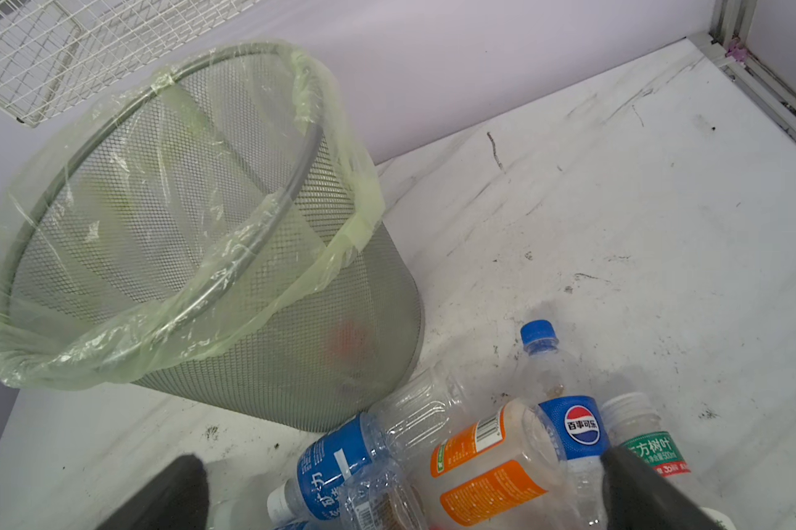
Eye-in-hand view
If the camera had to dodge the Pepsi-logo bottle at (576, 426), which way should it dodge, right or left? left
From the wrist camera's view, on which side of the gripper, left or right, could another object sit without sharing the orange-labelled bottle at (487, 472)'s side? left
